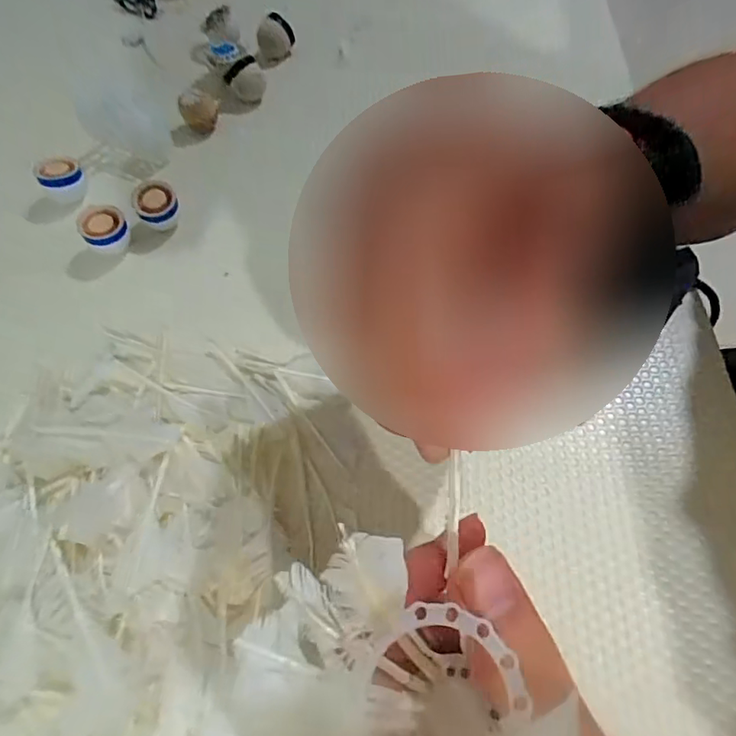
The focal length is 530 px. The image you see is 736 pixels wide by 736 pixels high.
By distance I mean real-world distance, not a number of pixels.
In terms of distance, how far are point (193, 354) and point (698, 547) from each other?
0.268m

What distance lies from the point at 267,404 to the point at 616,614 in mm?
188

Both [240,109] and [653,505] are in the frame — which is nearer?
[653,505]

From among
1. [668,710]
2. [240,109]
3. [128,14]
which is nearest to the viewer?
[668,710]

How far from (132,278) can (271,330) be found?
0.317 ft

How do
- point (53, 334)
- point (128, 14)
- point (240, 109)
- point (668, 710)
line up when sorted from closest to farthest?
point (668, 710) < point (53, 334) < point (240, 109) < point (128, 14)

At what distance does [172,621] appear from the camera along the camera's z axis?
21.8cm

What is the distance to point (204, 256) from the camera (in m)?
0.334

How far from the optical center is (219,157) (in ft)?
1.233

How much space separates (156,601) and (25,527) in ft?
0.253

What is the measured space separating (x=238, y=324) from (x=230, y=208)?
0.327 feet

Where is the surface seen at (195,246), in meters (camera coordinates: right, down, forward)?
(-0.111, -0.078, 0.340)

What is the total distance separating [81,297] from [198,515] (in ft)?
0.531

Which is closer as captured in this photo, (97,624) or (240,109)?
(97,624)

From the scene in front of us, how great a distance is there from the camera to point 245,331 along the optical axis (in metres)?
0.302

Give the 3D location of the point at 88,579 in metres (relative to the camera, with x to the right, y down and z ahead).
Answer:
(-0.122, 0.092, 0.231)

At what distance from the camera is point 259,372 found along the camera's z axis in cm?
28.9

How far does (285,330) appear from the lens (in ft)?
0.999

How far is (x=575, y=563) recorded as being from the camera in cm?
23.8

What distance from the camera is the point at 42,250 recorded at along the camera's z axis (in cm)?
33.7

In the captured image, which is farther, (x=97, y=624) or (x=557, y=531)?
(x=557, y=531)

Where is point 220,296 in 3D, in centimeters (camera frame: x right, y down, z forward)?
(-8.8, -4.3, 31.8)

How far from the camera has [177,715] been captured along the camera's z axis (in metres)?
0.205
